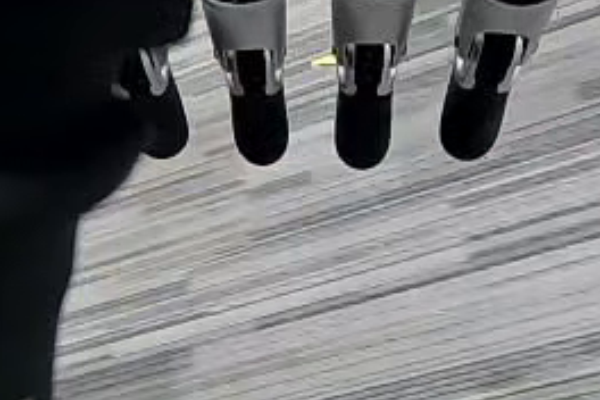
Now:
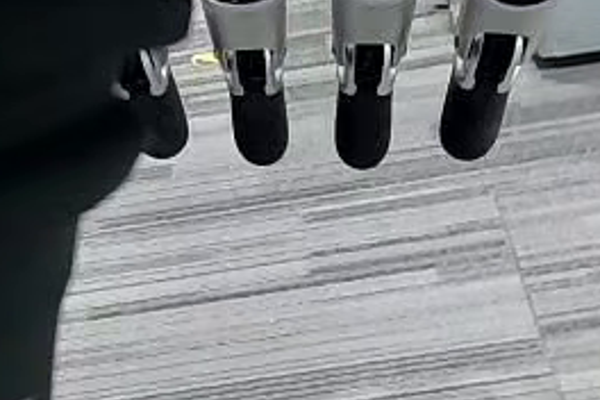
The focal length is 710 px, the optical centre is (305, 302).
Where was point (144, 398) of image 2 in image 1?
out of view
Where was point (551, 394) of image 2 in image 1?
out of view
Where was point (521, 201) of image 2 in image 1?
out of view
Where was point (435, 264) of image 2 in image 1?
out of view
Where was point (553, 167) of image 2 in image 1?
out of view
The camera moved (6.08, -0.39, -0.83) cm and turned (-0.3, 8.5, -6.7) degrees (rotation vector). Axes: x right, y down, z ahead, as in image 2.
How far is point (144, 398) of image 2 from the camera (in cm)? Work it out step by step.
Same point in image 1: out of view, so can't triangulate
Estimated depth ≈ 68.4 cm
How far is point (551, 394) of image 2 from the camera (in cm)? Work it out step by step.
Same point in image 1: out of view, so can't triangulate
Estimated depth ≈ 63.8 cm
